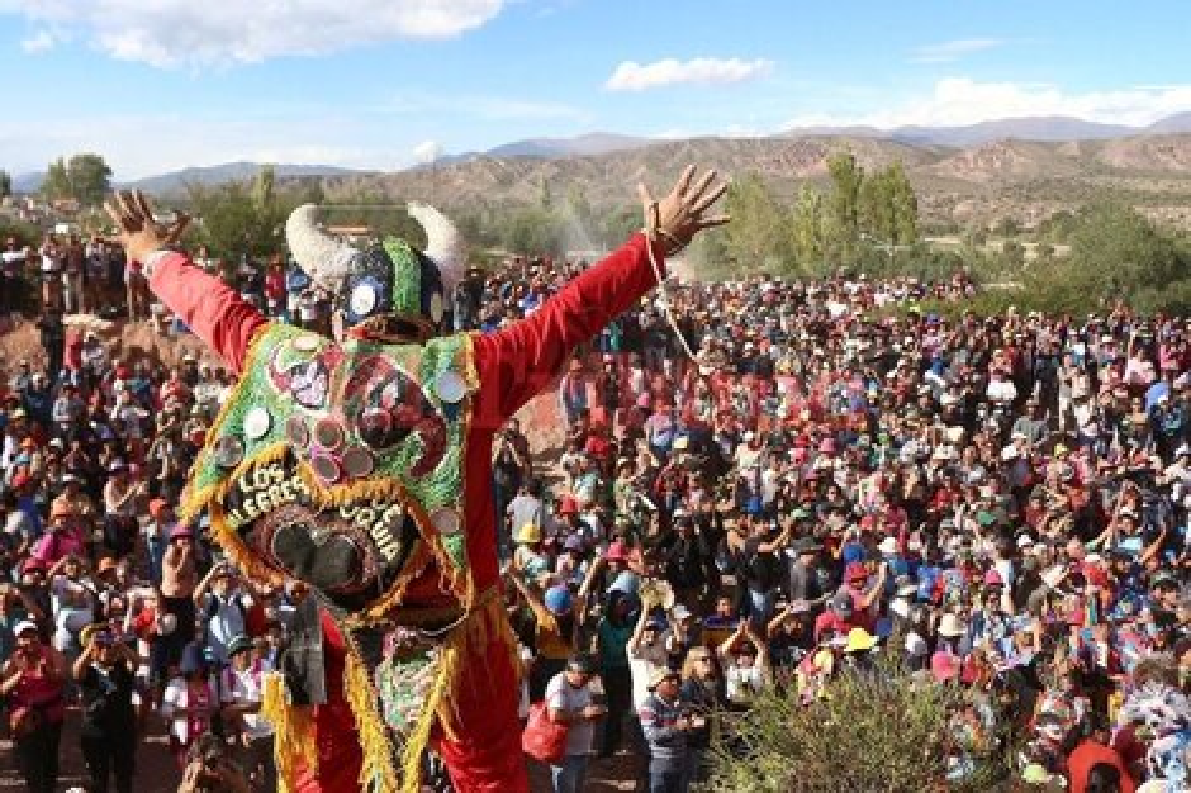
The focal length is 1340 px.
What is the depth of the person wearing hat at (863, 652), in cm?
794.5
